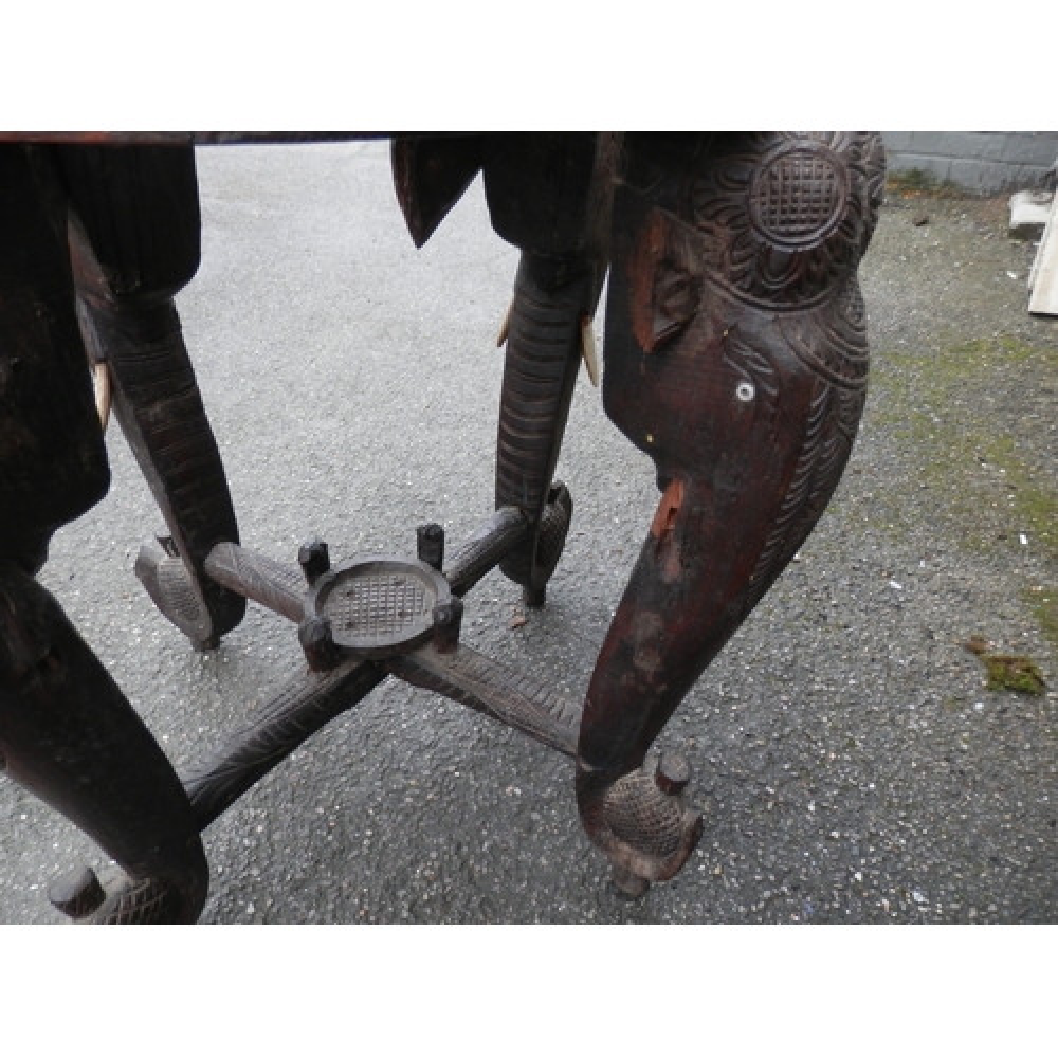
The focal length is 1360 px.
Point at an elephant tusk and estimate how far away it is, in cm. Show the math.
Pixel: (102, 392)
Endpoints: (100, 360), (104, 432)
Apparent size = sqrt((104 - 100)^2 + (432 - 360)^2) = 72 px
Physical size: about 5.8 cm
Distance from the camera = focal length * physical size / apparent size = 1360 * 5.8 / 72 = 109.6 cm
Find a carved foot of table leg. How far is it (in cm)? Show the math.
Pixel: (121, 900)
Endpoints: (49, 891), (195, 908)
Apparent size = sqrt((195 - 49)^2 + (908 - 891)^2) = 147 px
Physical size: about 10.3 cm
Distance from the camera = focal length * physical size / apparent size = 1360 * 10.3 / 147 = 95.3 cm
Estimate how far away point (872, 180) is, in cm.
70.2
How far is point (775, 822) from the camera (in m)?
1.192
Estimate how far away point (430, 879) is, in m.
1.144
